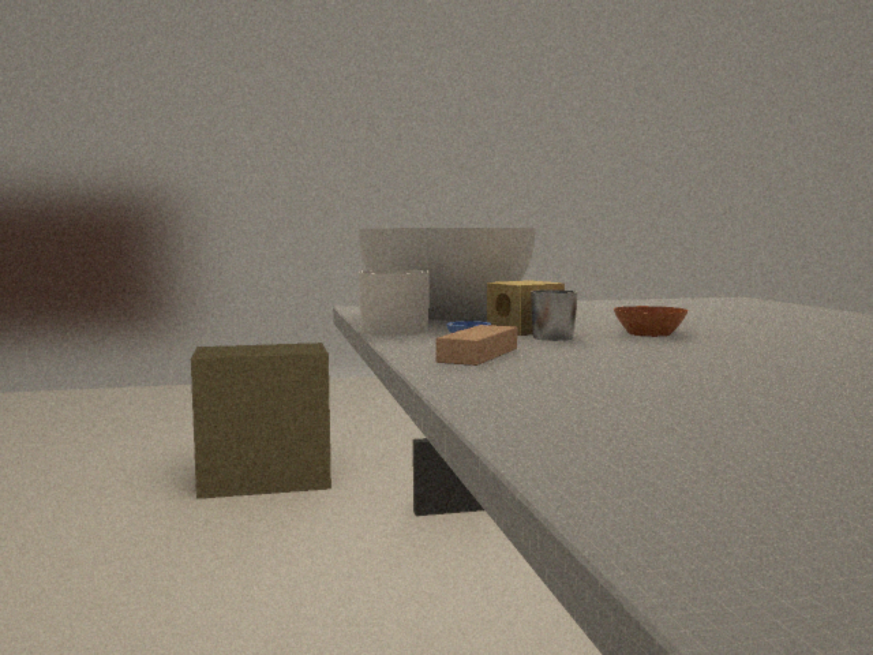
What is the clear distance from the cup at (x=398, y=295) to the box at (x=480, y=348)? Around 12.6 centimetres.
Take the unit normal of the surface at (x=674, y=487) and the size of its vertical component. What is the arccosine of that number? Around 0°.
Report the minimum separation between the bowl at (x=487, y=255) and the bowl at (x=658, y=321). Around 16.3 centimetres.
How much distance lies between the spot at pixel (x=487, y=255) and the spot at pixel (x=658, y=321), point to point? Around 24.2 centimetres.
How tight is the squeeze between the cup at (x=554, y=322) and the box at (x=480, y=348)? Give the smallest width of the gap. Around 7.2 centimetres.
